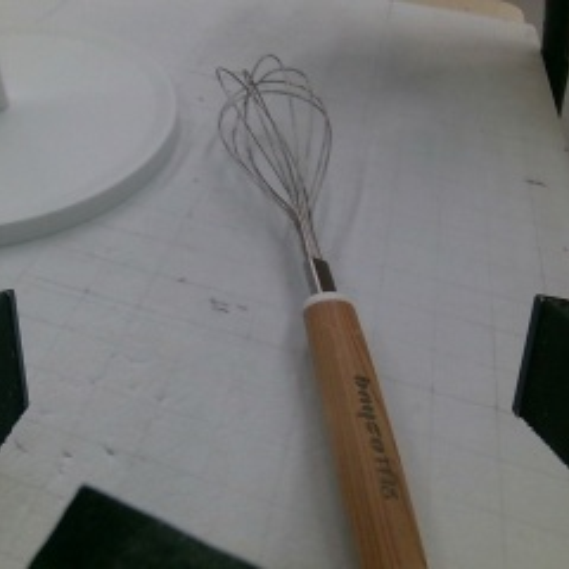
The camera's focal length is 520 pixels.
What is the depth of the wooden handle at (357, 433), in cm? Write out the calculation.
Real size: about 1.9 cm
Opposite edges: (332, 440), (390, 425)
Apparent size = sqrt((390 - 332)^2 + (440 - 425)^2) = 60 px
Distance from the camera = focal length * real size / apparent size = 520 * 1.9 / 60 = 16.5 cm
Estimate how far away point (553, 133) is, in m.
0.323
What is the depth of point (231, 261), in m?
0.233
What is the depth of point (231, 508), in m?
0.163
